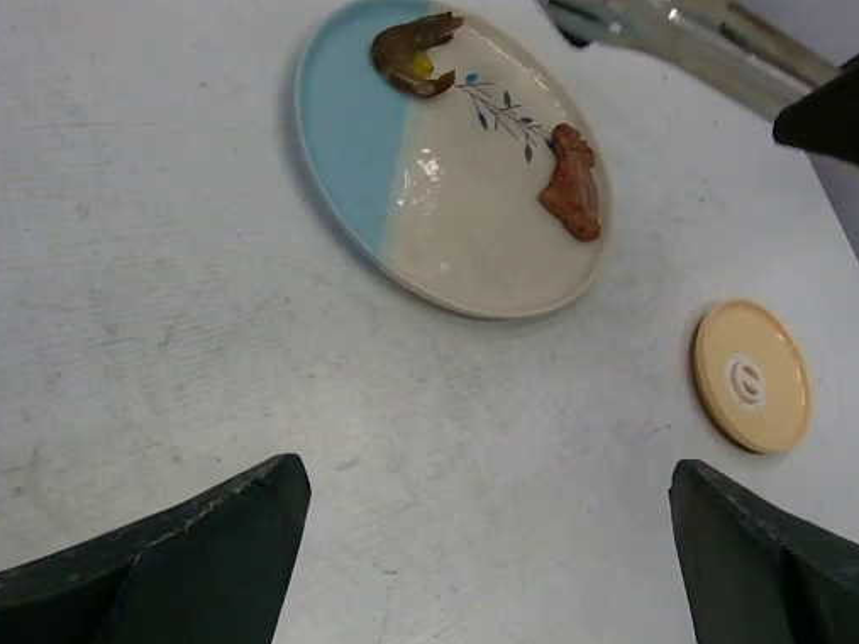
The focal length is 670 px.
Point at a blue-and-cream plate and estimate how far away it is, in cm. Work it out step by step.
Pixel: (432, 183)
Opposite edges: (321, 27), (583, 290)
Span in pixels = sqrt((583 - 321)**2 + (290 - 27)**2) = 371 px
True span ~ 20.6 cm
Distance = focal length * true span / span in pixels = 670 * 20.6 / 371 = 37.2 cm
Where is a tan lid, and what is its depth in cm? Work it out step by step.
Pixel: (753, 378)
Opposite edges: (727, 302), (777, 451)
Span in pixels = sqrt((777 - 727)**2 + (451 - 302)**2) = 157 px
True span ~ 11.2 cm
Distance = focal length * true span / span in pixels = 670 * 11.2 / 157 = 47.8 cm
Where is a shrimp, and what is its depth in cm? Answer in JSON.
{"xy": [399, 48], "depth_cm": 37.7}
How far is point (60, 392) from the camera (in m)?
0.256
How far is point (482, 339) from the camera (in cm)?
37.1
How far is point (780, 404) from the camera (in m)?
0.483
